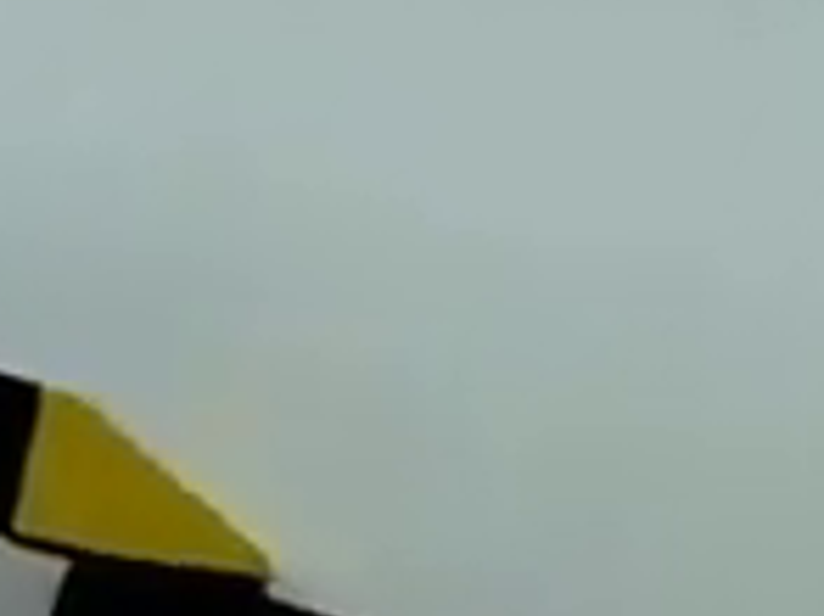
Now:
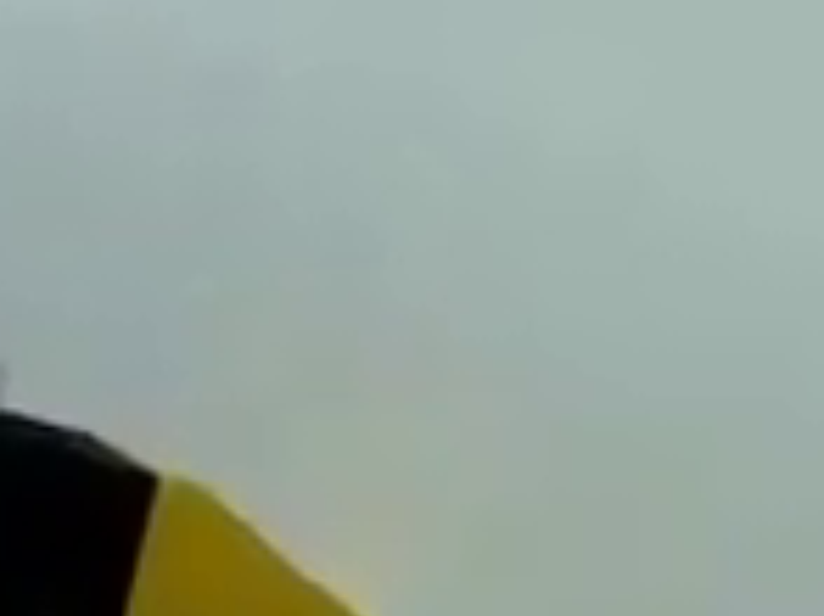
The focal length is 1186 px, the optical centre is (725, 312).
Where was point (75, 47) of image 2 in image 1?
[9, 79]
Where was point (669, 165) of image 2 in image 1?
[502, 98]
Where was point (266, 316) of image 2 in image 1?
[171, 279]
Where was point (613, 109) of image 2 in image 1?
[455, 59]
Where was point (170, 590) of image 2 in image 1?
[58, 488]
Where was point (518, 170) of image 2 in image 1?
[377, 122]
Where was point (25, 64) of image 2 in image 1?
out of view
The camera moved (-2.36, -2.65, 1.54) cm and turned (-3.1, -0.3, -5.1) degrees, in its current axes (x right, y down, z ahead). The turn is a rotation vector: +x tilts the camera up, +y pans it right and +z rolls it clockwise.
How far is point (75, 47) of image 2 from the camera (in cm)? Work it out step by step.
Same point in image 1: (9, 79)
Lens distortion: too large to triangulate
Estimated depth ≈ 22.4 cm
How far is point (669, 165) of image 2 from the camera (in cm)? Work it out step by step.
Same point in image 1: (502, 98)
Lens distortion: small
With the camera's turn undone = (502, 98) rotated by (3.1, 0.3, 5.1) degrees = (529, 12)
Disparity in y = 12 - 165 = -153 px
Pixels from centre = 12 - 312 = -300 px
Depth = (focal length * move down - pixels from centre * move ahead) / disparity = (1186 * (-2.65) - (-300) * 1.54) / (-153) = (-3142.9 - (-462)) / (-153) = -2680.9 / (-153) = 17.5 cm
